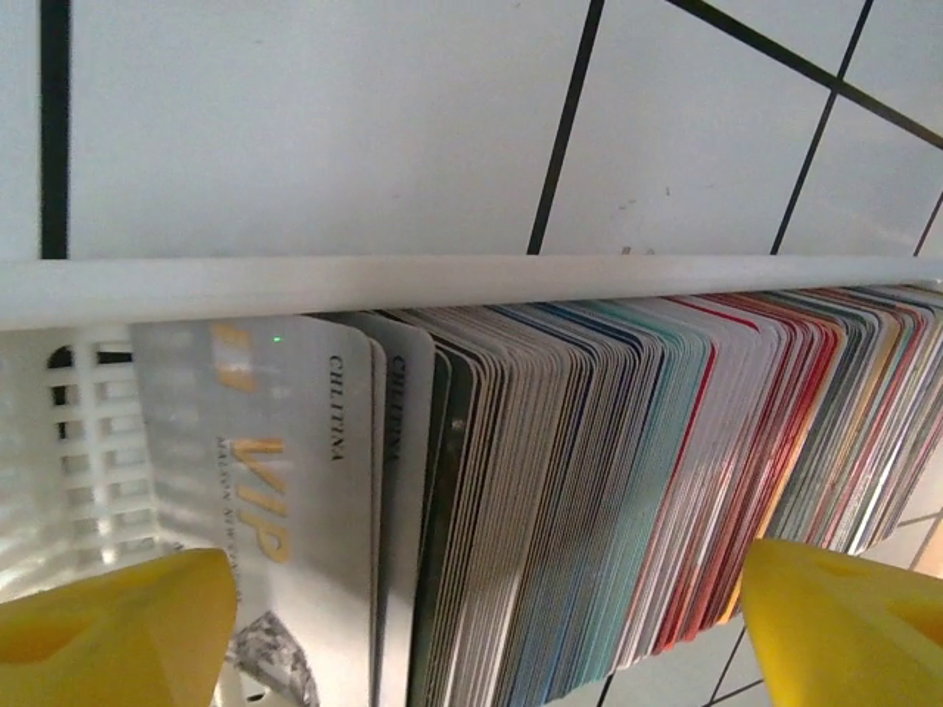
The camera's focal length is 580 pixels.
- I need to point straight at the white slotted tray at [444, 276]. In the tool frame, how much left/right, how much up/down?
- left by 0.6 centimetres, then up by 4.4 centimetres
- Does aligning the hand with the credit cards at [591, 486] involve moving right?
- yes
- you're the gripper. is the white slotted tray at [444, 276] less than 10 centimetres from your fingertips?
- yes
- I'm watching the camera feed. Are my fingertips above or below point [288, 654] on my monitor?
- above
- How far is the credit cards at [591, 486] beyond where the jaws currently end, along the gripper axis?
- 1.3 centimetres
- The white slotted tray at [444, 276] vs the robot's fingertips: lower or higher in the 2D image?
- higher
